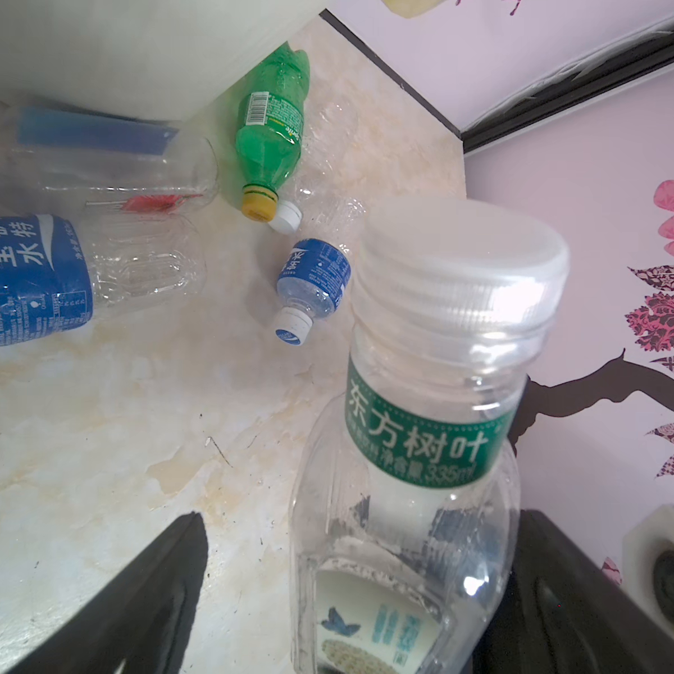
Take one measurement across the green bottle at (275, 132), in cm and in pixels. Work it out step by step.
True span ≈ 5.5 cm
Endpoints: (239, 128), (302, 136)
Span in the image = √((302 - 239)² + (136 - 128)²) = 64 px
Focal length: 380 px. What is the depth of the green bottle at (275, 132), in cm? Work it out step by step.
Distance = focal length · true span / span in the image = 380 · 5.5 / 64 = 32.7 cm
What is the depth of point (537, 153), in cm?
72.5
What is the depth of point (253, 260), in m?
0.365
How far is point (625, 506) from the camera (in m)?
0.606
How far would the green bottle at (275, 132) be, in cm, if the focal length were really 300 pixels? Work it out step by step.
Distance = focal length · true span / span in the image = 300 · 5.5 / 64 = 25.8 cm
